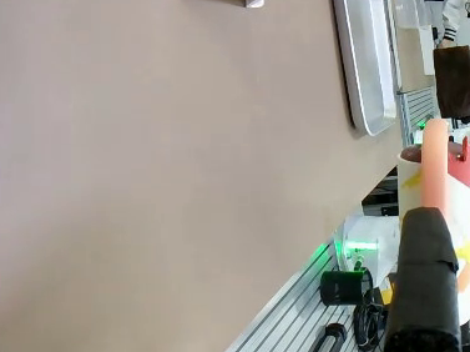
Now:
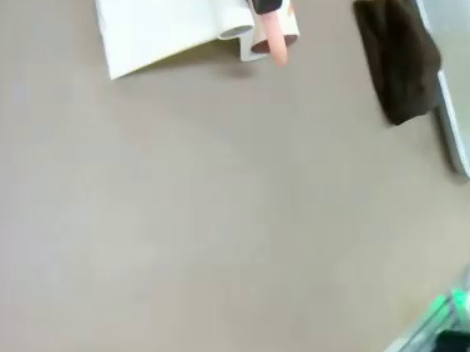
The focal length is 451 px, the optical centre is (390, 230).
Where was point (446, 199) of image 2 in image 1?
[348, 145]
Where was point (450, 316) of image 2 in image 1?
[331, 260]
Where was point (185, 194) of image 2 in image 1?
[212, 91]
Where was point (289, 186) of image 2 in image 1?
[266, 106]
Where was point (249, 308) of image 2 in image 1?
[243, 190]
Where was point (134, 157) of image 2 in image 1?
[186, 55]
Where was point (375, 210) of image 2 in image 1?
[309, 140]
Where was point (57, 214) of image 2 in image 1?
[140, 80]
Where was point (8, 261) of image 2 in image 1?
[103, 105]
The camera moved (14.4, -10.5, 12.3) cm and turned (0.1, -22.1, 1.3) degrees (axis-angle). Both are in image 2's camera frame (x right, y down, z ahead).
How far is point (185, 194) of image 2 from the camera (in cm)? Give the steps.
Same point in image 1: (212, 91)
Lens distortion: too large to triangulate
Depth: about 31.9 cm
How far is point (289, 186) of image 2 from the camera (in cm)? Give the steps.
Same point in image 1: (266, 106)
Lens distortion: too large to triangulate
Depth: about 40.5 cm
